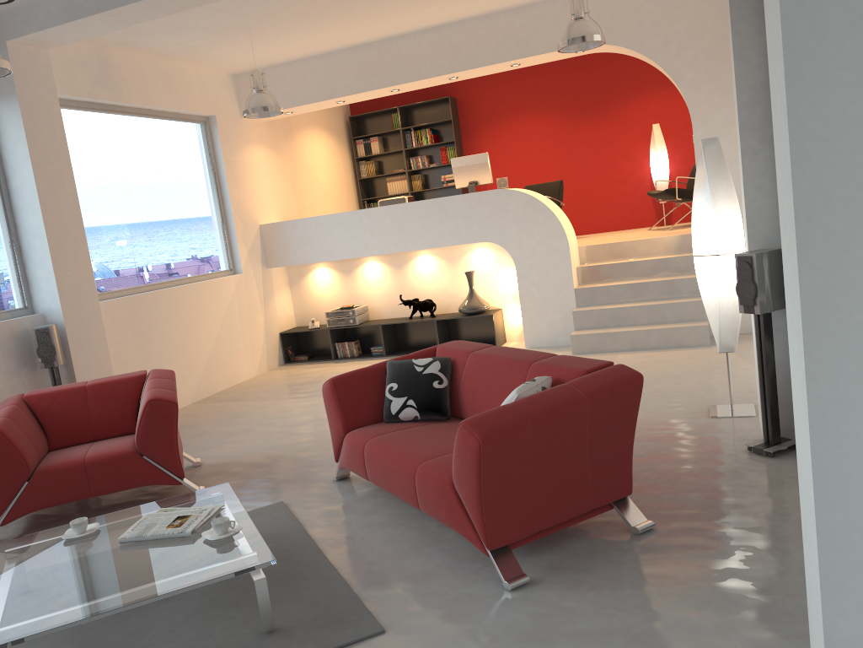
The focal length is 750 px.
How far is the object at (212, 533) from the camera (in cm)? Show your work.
Edges: (201, 535), (238, 524)
Physical size ≈ 16.7 cm
Size in the image = √((238 − 201)² + (535 − 524)²) = 39 px
Distance from the camera = focal length × physical size ÷ size in the image = 750 × 16.7 ÷ 39 = 321.2 cm
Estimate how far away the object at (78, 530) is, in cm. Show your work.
Edges: (62, 535), (99, 525)
Physical size ≈ 18.1 cm
Size in the image = √((99 − 62)² + (535 − 525)²) = 38 px
Distance from the camera = focal length × physical size ÷ size in the image = 750 × 18.1 ÷ 38 = 357.2 cm
